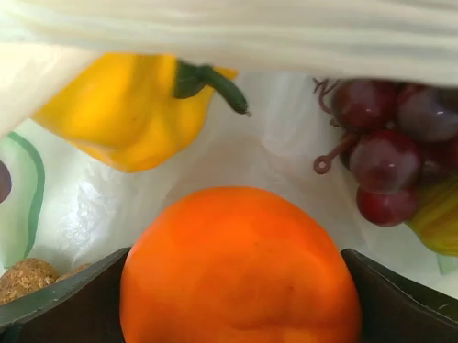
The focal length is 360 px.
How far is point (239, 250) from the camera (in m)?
0.099
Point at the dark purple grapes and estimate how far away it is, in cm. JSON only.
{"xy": [409, 131], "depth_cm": 10.8}
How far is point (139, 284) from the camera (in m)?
0.104
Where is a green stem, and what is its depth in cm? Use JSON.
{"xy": [207, 76], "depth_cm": 11.3}
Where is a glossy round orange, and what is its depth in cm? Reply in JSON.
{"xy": [240, 306], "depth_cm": 9.6}
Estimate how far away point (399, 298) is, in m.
0.093
